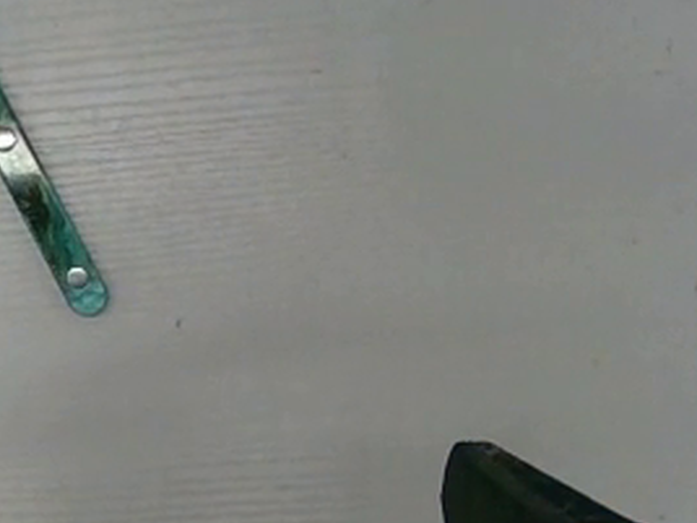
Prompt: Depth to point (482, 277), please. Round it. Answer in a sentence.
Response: Point (482, 277) is at a depth of 0.32m.

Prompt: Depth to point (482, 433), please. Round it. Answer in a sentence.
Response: Point (482, 433) is at a depth of 0.32m.

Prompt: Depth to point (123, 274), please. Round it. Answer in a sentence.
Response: Point (123, 274) is at a depth of 0.30m.

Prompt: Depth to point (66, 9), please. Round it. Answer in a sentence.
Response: Point (66, 9) is at a depth of 0.30m.

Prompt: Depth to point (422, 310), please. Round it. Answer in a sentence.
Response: Point (422, 310) is at a depth of 0.32m.

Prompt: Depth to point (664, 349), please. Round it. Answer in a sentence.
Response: Point (664, 349) is at a depth of 0.33m.

